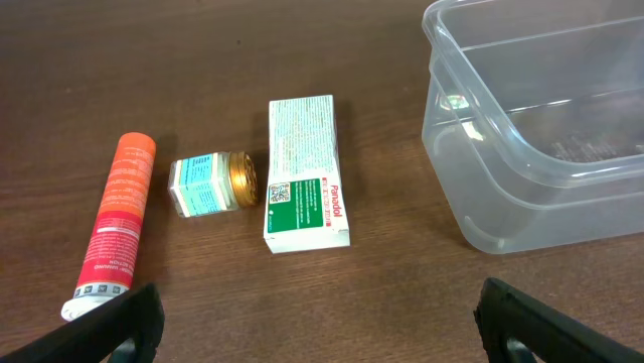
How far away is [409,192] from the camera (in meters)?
0.235

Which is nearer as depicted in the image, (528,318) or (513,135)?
(528,318)

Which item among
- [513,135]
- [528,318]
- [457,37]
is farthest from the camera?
[457,37]

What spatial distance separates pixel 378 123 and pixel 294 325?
17.0 centimetres

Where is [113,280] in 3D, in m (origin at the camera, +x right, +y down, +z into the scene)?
(-0.124, 0.058, 0.190)

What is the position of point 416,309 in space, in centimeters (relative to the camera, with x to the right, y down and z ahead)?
(5.4, 7.4, 18.9)

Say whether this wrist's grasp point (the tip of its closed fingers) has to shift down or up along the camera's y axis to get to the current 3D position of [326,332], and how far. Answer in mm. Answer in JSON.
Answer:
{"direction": "down", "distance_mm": 52}

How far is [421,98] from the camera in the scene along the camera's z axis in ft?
0.947

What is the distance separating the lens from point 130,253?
20.6 centimetres

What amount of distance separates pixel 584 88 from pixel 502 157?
181 millimetres

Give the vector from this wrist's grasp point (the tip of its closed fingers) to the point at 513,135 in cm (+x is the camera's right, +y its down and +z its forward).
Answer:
(8.5, -5.4, 4.9)

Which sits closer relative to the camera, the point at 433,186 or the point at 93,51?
the point at 433,186

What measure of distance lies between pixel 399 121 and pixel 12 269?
308mm

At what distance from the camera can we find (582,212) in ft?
0.555

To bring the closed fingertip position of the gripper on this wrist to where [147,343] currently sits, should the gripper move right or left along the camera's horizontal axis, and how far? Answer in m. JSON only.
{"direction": "left", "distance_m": 0.047}

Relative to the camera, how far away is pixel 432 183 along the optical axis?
0.237m

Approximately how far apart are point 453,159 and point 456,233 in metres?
0.049

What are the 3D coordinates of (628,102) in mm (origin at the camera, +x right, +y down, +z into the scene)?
(246, -65, 262)

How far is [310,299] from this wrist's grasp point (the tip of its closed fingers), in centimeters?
10.9

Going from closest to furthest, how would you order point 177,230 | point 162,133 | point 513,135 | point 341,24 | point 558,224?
1. point 513,135
2. point 558,224
3. point 177,230
4. point 162,133
5. point 341,24

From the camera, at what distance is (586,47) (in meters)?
0.230

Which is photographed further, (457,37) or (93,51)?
(93,51)

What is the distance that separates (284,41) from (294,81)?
2.79 inches

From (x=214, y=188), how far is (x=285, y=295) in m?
0.082

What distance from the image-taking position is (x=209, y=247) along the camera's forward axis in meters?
0.224

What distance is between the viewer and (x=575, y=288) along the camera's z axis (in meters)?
0.187

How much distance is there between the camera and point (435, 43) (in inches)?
7.52
